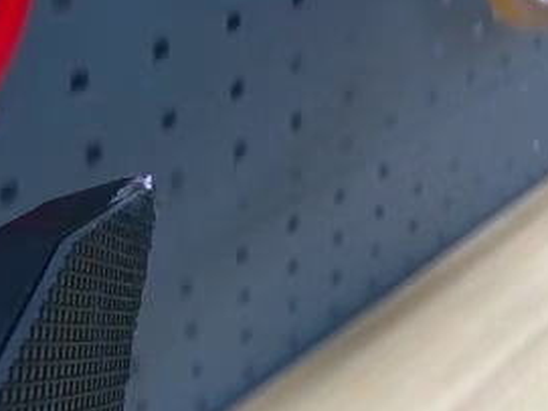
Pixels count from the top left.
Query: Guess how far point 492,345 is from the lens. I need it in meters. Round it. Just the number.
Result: 0.37
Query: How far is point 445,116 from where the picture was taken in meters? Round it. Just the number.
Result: 0.33
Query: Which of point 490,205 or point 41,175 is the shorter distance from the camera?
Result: point 41,175
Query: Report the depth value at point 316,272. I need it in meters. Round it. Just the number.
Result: 0.33
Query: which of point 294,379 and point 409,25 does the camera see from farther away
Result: point 294,379
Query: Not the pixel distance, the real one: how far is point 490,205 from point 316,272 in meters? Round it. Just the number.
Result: 0.12
